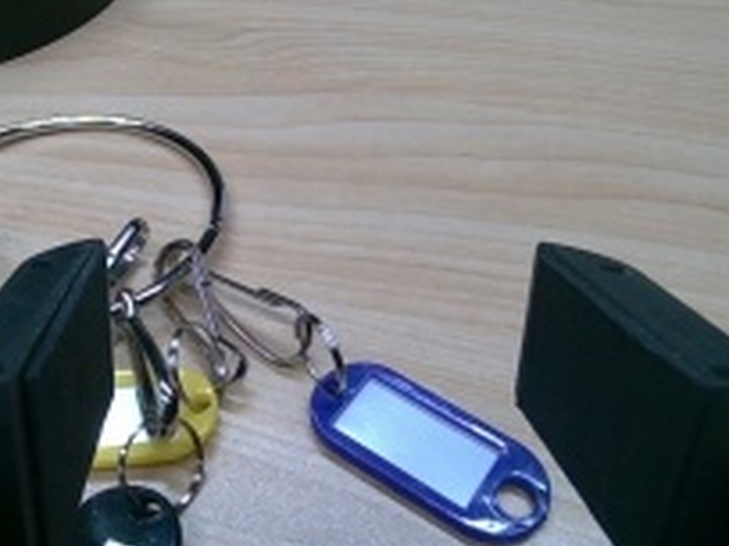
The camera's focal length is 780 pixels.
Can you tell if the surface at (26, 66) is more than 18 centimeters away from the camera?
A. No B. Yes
B
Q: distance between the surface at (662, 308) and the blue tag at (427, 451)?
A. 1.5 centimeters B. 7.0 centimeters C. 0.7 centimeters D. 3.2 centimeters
B
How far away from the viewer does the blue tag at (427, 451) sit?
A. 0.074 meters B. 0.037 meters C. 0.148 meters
C
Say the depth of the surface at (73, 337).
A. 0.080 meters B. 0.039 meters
A
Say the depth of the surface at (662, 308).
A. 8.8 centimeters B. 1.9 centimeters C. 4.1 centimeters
A
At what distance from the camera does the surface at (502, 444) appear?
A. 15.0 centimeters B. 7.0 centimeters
A
